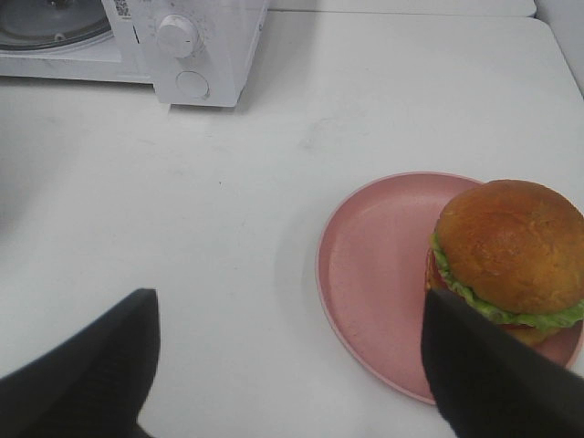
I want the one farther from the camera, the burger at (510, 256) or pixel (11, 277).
pixel (11, 277)
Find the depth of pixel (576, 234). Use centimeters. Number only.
27.9
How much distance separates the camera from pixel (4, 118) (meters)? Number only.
0.546
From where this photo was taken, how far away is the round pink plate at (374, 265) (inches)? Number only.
15.2
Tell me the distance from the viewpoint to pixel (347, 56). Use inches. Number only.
23.9
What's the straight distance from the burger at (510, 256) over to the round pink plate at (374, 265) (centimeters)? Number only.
12.4
